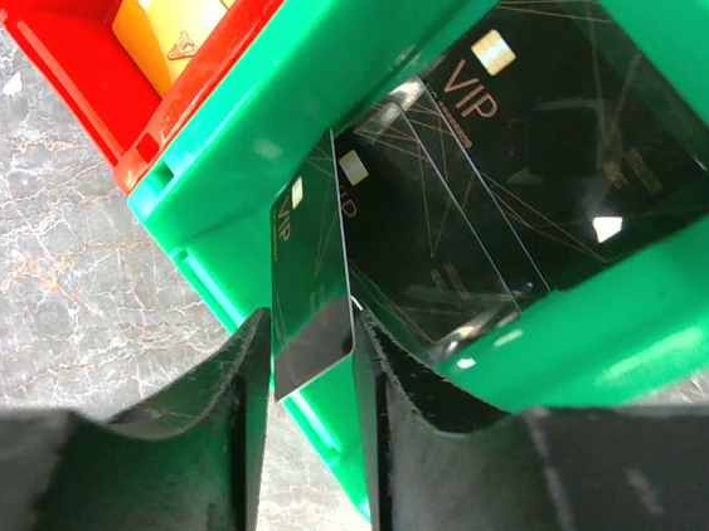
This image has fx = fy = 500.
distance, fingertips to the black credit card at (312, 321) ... 0.4 centimeters
